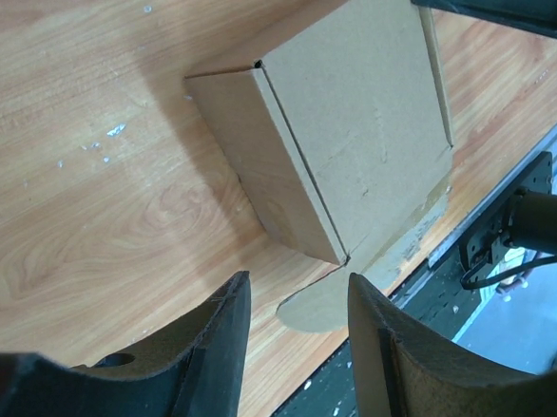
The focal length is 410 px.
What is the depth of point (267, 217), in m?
0.230
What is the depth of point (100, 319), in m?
0.193
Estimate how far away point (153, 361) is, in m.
0.071
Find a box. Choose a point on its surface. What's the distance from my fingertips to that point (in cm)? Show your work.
Where the fingertips would meet: at (298, 280), depth: about 14.9 cm
Box: at (320, 97), depth: about 17.2 cm
Ahead = object depth - fingertip depth = 17.2 - 14.9 = 2.3 cm
Right of the fingertips: about 0.9 cm
Down from the fingertips: about -7.4 cm
Total distance = sqrt(ahead^2 + right^2 + down^2) = sqrt(2.3^2 + 0.9^2 + (-7.4)^2) = 7.8 cm
